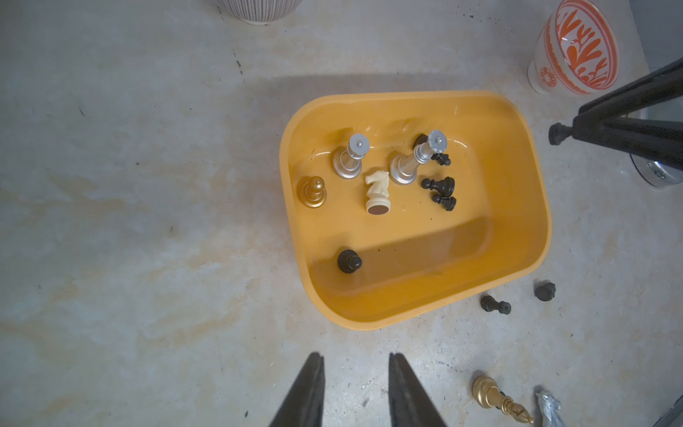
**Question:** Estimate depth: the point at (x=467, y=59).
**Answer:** 12.1 inches.

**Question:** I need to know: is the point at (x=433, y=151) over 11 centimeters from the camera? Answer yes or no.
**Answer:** Yes.

